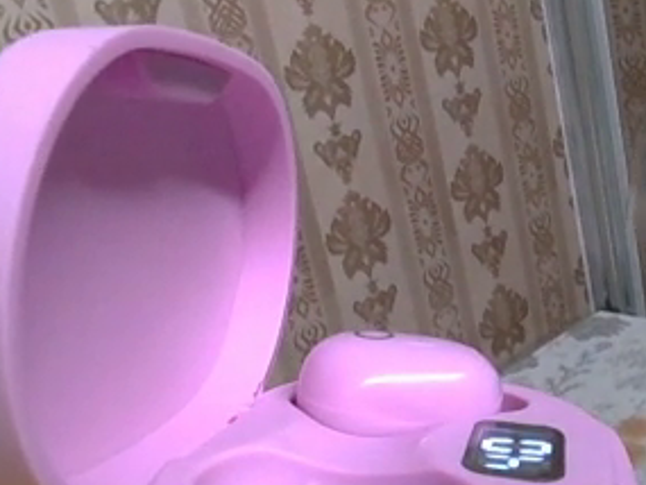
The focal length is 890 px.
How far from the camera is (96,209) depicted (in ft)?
0.281

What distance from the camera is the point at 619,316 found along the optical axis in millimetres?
836

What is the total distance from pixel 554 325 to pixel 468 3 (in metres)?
0.328

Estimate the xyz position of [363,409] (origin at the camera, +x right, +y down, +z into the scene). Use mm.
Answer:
(4, 16, 84)

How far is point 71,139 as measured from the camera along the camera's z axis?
78 millimetres

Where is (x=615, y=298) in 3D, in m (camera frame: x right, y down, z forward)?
(0.301, 0.057, 0.891)

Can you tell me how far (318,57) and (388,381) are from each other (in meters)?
0.629

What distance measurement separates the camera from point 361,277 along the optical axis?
733mm

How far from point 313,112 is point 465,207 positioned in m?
0.184

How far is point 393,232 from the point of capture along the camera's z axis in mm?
750

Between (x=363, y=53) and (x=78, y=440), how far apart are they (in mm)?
664

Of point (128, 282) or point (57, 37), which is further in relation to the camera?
point (128, 282)

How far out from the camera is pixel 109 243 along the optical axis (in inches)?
3.49

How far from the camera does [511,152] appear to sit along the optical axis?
826 millimetres

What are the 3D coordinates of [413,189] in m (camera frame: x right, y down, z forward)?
(0.079, -0.045, 0.760)

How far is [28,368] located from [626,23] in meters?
0.820

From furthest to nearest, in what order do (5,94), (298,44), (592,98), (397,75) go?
(592,98) > (397,75) > (298,44) > (5,94)

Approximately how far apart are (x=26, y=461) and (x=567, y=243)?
86.1 cm

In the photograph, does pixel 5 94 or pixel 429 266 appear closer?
pixel 5 94

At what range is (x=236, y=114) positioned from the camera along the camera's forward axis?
0.328ft

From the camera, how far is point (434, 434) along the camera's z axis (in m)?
0.080

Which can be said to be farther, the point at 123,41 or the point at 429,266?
the point at 429,266

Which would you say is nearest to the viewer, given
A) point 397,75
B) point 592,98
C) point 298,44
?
point 298,44
